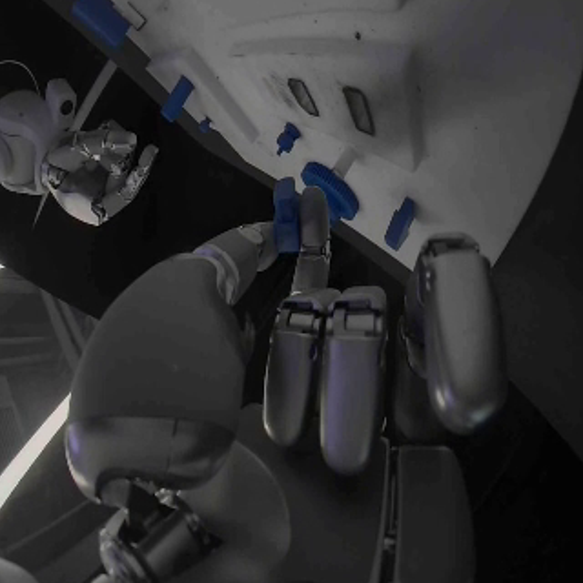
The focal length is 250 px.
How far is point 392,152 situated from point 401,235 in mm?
53

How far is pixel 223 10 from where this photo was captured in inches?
3.32

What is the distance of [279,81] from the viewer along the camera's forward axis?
4.58 inches

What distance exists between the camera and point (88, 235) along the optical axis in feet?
3.385

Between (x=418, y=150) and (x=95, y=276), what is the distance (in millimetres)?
1630

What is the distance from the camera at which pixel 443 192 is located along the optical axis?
0.371 ft

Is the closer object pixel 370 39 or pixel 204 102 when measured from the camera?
pixel 370 39

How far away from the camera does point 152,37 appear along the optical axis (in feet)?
0.543

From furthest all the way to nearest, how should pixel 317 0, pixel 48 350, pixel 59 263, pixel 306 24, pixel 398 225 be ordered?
pixel 48 350
pixel 59 263
pixel 398 225
pixel 306 24
pixel 317 0

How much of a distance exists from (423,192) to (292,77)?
3.49 inches

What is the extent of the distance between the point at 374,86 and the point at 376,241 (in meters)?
0.189

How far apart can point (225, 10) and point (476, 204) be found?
14.3 cm

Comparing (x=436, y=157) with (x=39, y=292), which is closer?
(x=436, y=157)

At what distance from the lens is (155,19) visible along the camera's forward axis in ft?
0.435

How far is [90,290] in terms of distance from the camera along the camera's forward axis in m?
1.203

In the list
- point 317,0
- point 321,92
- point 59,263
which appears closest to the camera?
point 317,0

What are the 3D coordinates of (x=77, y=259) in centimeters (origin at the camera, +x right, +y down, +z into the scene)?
(-122.0, -12.6, 106.2)

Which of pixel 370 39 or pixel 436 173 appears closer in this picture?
pixel 370 39

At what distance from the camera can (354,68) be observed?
77 millimetres

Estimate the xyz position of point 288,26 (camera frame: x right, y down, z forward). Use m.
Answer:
(0.002, -0.096, 0.086)

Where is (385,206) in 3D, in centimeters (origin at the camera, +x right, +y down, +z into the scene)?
(7.4, -5.1, 18.0)

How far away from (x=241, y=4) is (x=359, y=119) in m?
0.069

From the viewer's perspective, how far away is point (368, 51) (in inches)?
2.76
